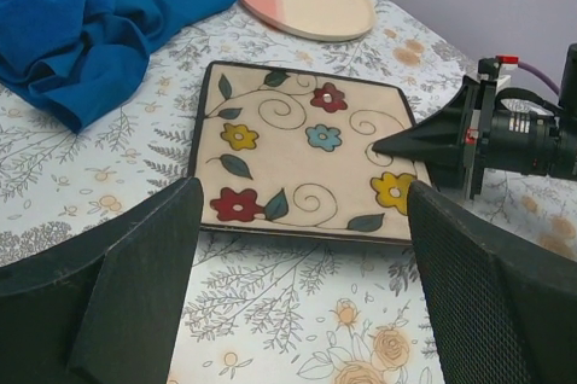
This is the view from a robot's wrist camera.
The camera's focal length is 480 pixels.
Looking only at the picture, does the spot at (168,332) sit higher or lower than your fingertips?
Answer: The spot at (168,332) is lower in the picture.
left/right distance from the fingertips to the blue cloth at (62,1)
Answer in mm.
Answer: Should be 211 mm to the left.
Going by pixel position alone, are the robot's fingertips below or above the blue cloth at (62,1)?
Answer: The robot's fingertips appear below the blue cloth at (62,1) in the picture.
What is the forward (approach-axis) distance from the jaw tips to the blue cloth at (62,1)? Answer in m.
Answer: 0.264 m in the pointing direction.
